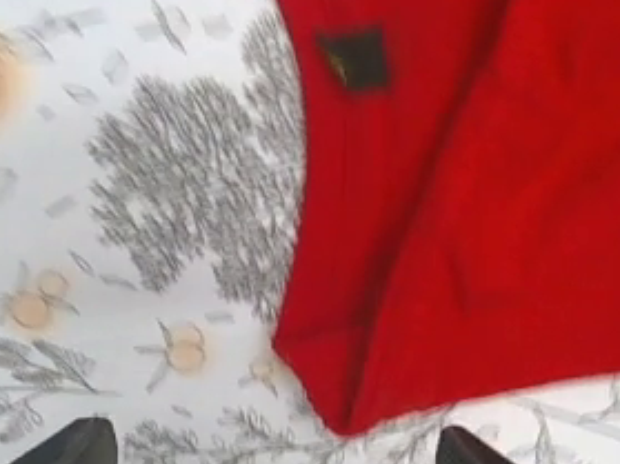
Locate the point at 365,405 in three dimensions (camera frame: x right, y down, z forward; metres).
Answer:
(0.015, 0.048, 0.239)

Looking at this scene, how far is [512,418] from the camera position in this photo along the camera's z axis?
0.254 m

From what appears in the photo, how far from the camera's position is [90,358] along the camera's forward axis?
0.256 metres

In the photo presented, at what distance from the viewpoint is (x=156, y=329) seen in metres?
0.253

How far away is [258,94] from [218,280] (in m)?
0.053

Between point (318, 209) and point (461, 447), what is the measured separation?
0.394 feet

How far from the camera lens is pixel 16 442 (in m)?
0.263

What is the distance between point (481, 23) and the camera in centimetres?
22.3

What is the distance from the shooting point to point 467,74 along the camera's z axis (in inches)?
8.94

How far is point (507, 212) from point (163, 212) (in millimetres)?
94

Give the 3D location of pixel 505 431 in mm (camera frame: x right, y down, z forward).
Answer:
(58, 59, 255)

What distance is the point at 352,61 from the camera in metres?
0.231

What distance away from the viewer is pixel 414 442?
0.844ft

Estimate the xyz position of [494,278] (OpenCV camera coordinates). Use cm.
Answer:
(4.9, 1.3, 23.6)

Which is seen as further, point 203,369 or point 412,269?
point 203,369

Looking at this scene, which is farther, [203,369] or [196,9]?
[203,369]

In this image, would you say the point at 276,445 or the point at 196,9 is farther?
the point at 276,445

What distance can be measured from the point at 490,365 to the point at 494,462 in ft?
0.415

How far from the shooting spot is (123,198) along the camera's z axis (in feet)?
0.803

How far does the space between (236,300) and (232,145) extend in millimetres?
44

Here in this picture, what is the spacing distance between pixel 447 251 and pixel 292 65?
64mm
